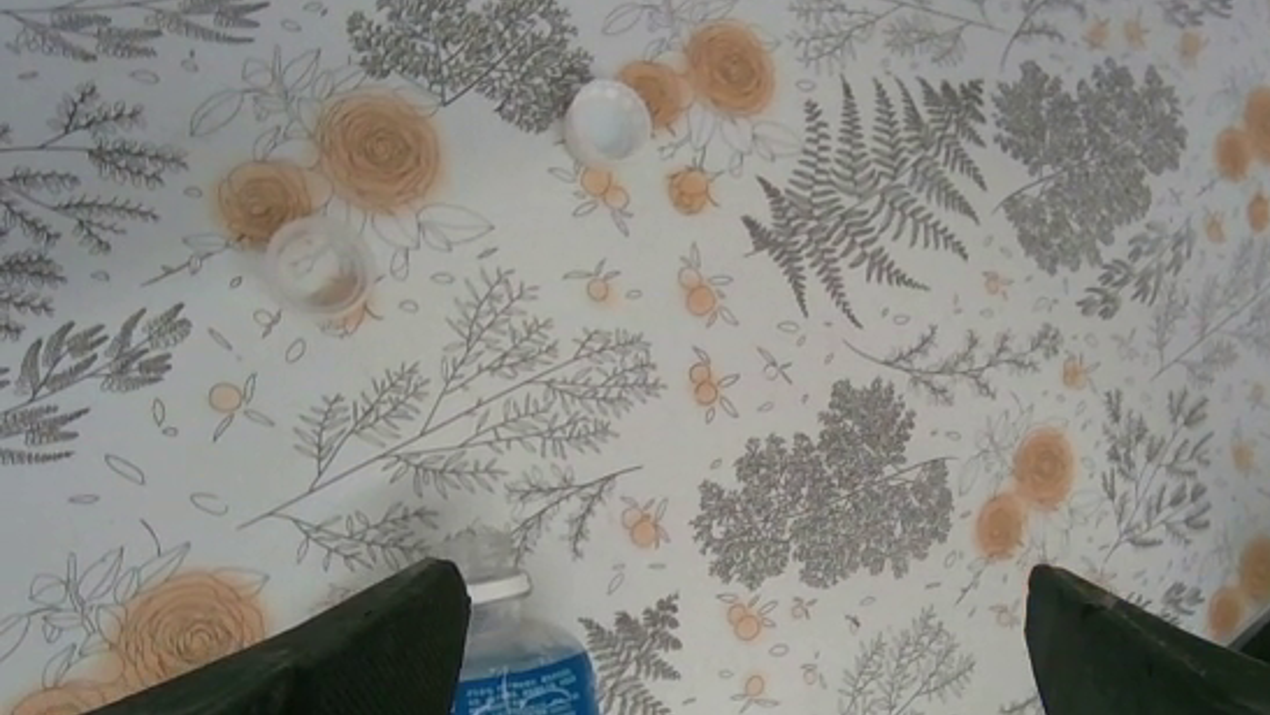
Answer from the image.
Can the hand, opened 5 cm, get around the whitish cap near (607, 117)? -> yep
What's the depth to the whitish cap near (607, 117) in centimetres? Answer in a sentence. -> I'd estimate 33.9 cm.
How far from the clearer cap near (316, 261) is the whitish cap near (607, 117) in centimetres? Tell me briefly. -> Approximately 11.7 cm.
